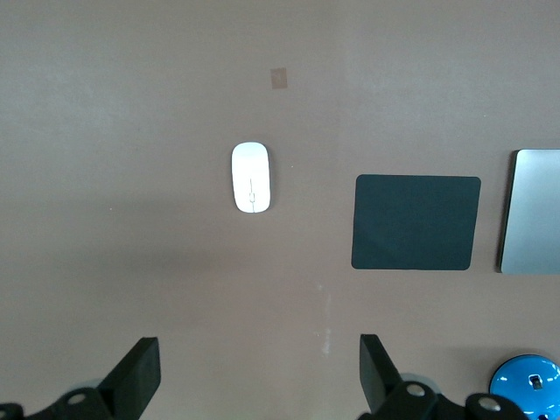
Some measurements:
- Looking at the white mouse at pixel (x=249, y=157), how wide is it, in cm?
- 5.6 cm.
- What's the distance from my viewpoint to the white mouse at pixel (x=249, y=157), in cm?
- 52.6 cm.
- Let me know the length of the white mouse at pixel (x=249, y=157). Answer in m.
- 0.110 m.
